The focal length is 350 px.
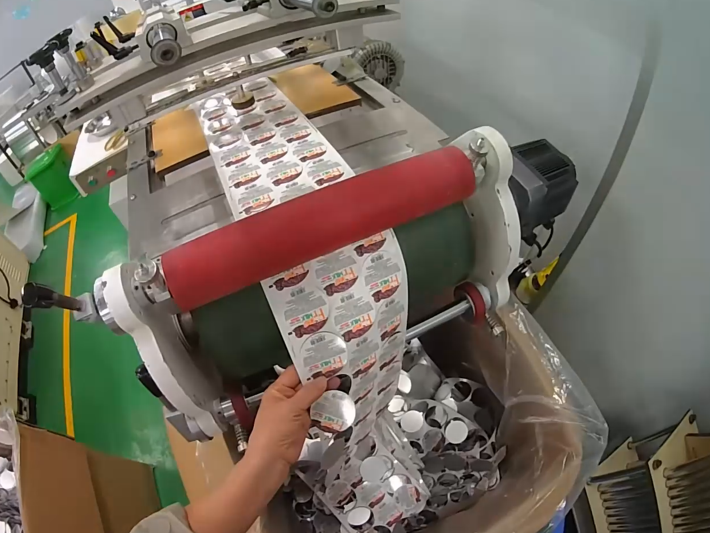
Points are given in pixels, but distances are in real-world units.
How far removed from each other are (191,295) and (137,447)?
1367 mm

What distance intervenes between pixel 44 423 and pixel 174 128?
170.5 cm

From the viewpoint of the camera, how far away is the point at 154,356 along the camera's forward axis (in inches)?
13.07

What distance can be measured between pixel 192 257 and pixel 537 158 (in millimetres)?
583

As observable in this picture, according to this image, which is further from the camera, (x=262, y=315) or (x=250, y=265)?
(x=262, y=315)

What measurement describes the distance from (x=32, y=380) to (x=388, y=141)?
2152mm

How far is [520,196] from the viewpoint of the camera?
1.768ft

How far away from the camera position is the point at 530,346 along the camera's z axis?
61.3cm

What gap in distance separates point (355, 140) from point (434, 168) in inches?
7.09

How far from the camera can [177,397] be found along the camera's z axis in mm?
354

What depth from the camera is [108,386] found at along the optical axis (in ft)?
4.562

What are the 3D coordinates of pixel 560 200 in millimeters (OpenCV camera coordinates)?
(396, -126, 580)

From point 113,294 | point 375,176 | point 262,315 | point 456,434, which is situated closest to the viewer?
point 113,294

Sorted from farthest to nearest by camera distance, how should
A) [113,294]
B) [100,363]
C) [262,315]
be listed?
[100,363], [262,315], [113,294]

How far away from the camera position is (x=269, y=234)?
1.143 feet

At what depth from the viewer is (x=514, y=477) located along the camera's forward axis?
63.8 cm

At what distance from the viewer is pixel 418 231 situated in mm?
445

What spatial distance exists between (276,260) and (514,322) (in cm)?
50.3

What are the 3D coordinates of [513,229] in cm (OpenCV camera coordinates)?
(22.3, -5.3, 45.7)

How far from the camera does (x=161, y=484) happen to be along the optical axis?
104.5 cm

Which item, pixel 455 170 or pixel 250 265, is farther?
pixel 455 170

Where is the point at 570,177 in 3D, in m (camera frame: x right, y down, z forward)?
(0.413, -0.167, 0.560)
